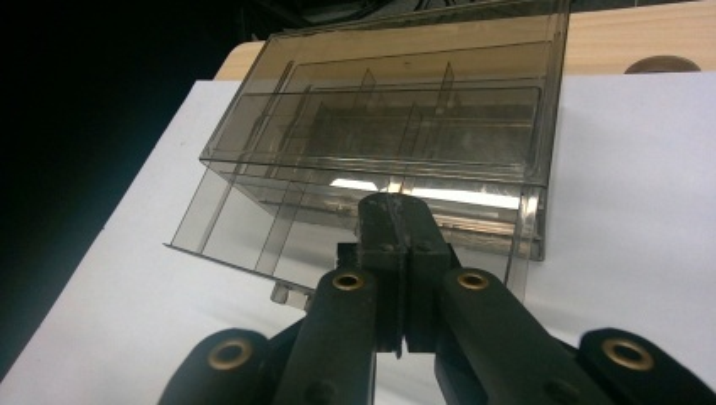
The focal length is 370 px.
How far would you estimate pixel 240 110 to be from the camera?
11.11 inches

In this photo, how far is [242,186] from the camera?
281mm

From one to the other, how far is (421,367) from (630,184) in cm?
18.4

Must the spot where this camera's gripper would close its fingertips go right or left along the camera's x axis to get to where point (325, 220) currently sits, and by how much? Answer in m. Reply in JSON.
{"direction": "left", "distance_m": 0.036}

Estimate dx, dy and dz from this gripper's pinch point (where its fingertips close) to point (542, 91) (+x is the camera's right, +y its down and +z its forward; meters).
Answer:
(0.084, -0.062, 0.070)

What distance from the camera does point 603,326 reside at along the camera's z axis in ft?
0.699

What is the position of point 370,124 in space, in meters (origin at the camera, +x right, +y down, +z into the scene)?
(0.008, -0.047, 0.222)

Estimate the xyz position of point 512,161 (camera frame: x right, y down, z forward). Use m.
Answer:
(0.072, -0.019, 0.171)

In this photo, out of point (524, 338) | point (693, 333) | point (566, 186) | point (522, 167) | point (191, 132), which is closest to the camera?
point (524, 338)

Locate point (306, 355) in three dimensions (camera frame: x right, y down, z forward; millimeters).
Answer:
(-8, 23, 55)

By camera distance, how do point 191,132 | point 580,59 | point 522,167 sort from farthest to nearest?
point 191,132 → point 580,59 → point 522,167

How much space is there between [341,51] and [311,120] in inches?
3.71

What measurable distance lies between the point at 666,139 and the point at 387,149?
0.194 m

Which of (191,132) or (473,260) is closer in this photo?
(473,260)

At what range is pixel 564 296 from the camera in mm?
228

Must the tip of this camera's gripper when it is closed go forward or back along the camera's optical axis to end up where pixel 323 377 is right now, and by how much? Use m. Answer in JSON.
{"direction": "back", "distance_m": 0.062}

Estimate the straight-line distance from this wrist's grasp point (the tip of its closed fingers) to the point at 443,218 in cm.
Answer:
13.3

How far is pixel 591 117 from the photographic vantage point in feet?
0.890

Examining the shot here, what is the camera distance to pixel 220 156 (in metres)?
0.264

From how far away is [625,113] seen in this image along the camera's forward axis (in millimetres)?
262

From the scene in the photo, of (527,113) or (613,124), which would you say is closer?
(527,113)

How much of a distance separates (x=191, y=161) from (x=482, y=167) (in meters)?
0.389

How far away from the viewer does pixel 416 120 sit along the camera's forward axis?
209 mm

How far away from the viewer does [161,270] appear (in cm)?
38.8

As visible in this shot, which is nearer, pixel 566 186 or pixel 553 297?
pixel 553 297

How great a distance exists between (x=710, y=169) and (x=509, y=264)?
0.173 m

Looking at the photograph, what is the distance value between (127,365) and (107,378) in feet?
0.083
